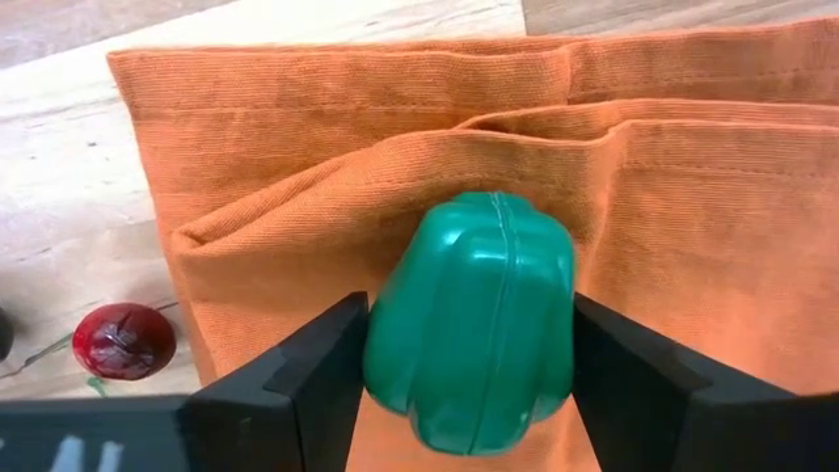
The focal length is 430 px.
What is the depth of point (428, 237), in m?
0.084
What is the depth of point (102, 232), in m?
0.119
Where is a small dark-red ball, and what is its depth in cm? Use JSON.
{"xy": [123, 340], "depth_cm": 11.4}
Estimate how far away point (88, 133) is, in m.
0.108
